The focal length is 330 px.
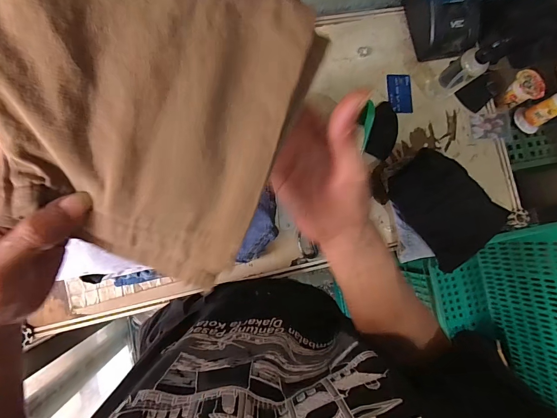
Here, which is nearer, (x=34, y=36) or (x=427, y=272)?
(x=34, y=36)

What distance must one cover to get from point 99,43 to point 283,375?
0.956 ft

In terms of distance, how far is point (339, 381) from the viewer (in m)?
0.26

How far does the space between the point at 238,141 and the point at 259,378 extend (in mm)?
207

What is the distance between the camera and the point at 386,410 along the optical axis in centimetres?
21.5

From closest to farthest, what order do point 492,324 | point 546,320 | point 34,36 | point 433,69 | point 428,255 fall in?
point 34,36 → point 428,255 → point 433,69 → point 546,320 → point 492,324

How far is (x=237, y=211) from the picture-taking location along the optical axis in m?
0.20

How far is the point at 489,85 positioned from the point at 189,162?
2.483 ft

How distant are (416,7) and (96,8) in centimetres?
71.0

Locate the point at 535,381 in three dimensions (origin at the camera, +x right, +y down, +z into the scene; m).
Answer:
(0.752, 0.504, 0.963)

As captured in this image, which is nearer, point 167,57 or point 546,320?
point 167,57

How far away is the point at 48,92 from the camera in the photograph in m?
0.17

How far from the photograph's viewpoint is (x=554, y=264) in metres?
0.83

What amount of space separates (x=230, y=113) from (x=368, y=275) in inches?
7.37

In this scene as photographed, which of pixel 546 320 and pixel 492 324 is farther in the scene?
pixel 492 324

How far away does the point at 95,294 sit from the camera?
1.879 feet

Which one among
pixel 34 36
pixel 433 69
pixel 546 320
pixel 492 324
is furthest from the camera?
pixel 492 324

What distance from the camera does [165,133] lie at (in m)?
0.19

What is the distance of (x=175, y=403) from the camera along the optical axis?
0.25m

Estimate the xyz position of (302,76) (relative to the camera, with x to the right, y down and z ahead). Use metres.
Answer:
(0.015, -0.080, 0.200)

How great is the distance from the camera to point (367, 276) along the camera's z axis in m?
0.29

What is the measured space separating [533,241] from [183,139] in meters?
0.99

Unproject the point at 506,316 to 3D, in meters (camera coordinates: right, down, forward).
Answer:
(0.689, 0.326, 0.995)
